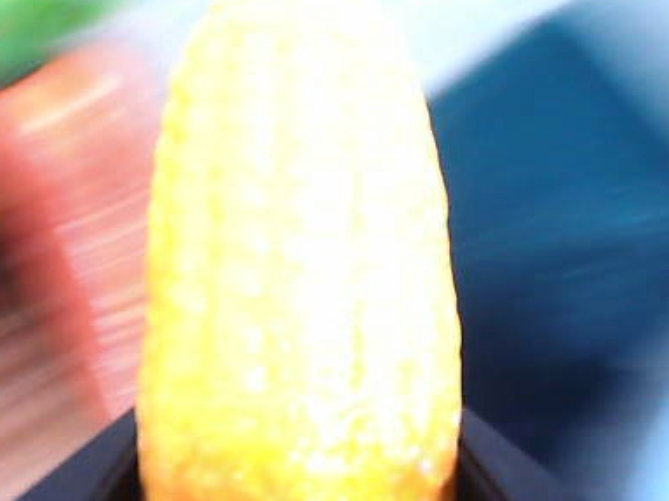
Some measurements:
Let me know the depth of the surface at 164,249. Approx. 9.2 cm.
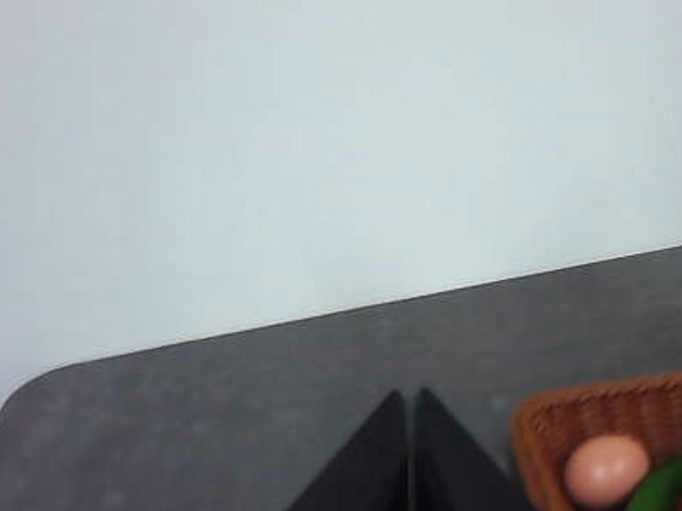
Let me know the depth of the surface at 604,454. Approx. 49.2 cm.
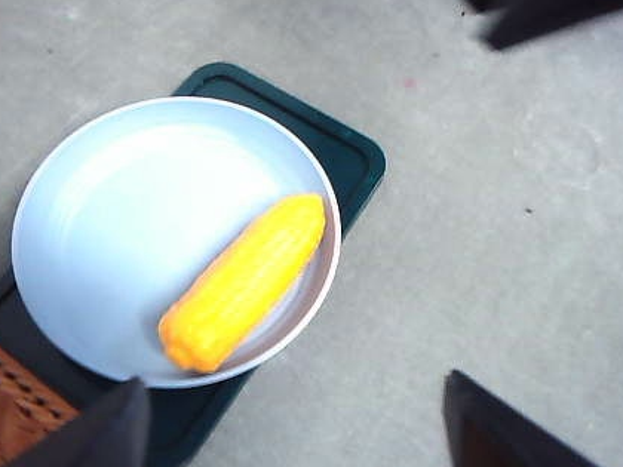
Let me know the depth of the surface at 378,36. Approx. 54.9 cm.
